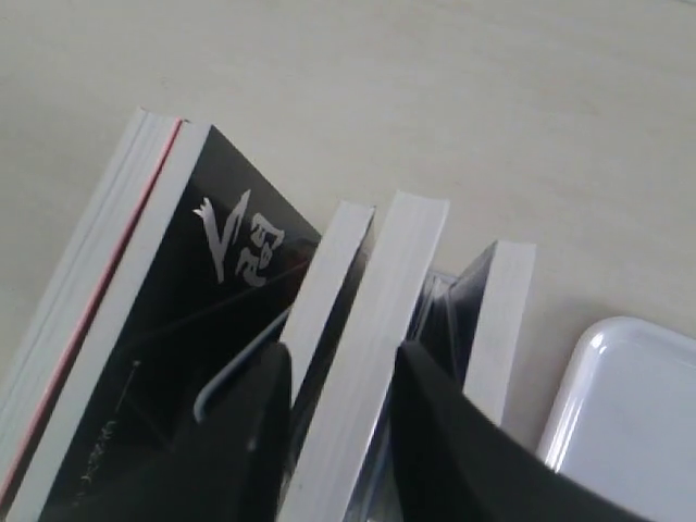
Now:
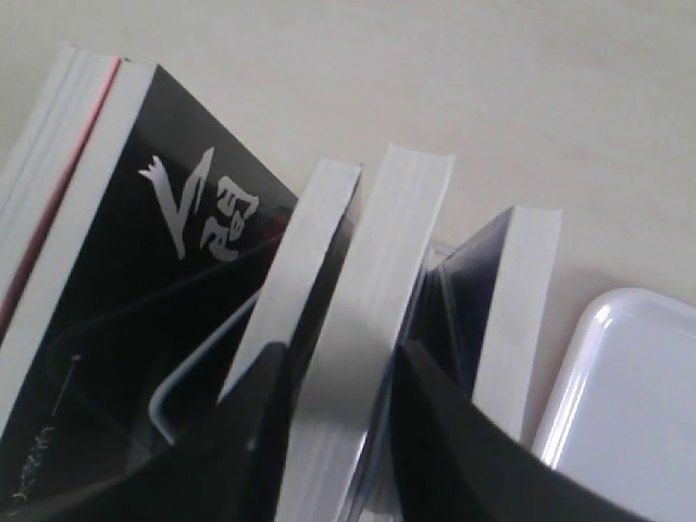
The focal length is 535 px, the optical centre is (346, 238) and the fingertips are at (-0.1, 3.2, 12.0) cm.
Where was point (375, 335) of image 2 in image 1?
[383, 351]
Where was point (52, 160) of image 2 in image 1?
[125, 201]
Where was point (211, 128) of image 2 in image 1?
[250, 175]
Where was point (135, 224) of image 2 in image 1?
[186, 256]
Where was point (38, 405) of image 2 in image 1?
[105, 402]
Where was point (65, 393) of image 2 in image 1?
[127, 392]
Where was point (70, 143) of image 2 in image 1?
[139, 188]
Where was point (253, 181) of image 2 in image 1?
[281, 217]
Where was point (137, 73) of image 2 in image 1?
[195, 132]
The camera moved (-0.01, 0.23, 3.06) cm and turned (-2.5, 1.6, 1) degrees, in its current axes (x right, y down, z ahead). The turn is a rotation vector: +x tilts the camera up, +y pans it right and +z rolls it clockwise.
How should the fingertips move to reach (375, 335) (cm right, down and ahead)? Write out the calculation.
Match in image 1: (383, 351)
Lens distortion: small
Without the rotation = (383, 351) rotated by (2.5, -1.6, -1) degrees = (370, 326)
Disparity in y = 326 - 335 = -9 px, too small to triangulate
Depth by eye ~ 12.4 cm
Right of the camera = (x - centre x) * depth / focal length = (375 - 346) * 12.4 / 535 = 0.7 cm
Down from the camera = (y - centre y) * depth / focal length = (335 - 238) * 12.4 / 535 = 2.2 cm
Offset = (right, down, depth) - fingertips = (0.7, 2.2, 12.4) - (-0.1, 3.2, 12.0) = (0.8, -1.0, 0.4) cm
Would the fingertips close on that exact spot? maybe
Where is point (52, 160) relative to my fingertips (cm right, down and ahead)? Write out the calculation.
Match in image 1: (125, 201)
Lens distortion: small
Without the rotation = (125, 201) rotated by (2.5, -1.6, -1) degrees = (106, 181)
Disparity in x = 106 - 52 = 54 px
Pixels from centre = 106 - 346 = -240 px
Depth = (focal length * move right - pixels from centre * move ahead) / disparity = (535 * (-0.01) - (-240) * 3.06) / 54 = (-5.35 - (-734.4)) / 54 = 729.05 / 54 = 13.5 cm
Right of the camera = (x - centre x) * depth / focal length = (52 - 346) * 13.5 / 535 = -7.4 cm
Down from the camera = (y - centre y) * depth / focal length = (160 - 238) * 13.5 / 535 = -2.0 cm
Offset = (right, down, depth) - fingertips = (-7.4, -2.0, 13.5) - (-0.1, 3.2, 12.0) = (-7.3, -5.2, 1.5) cm
Would the fingertips close on that exact spot? no
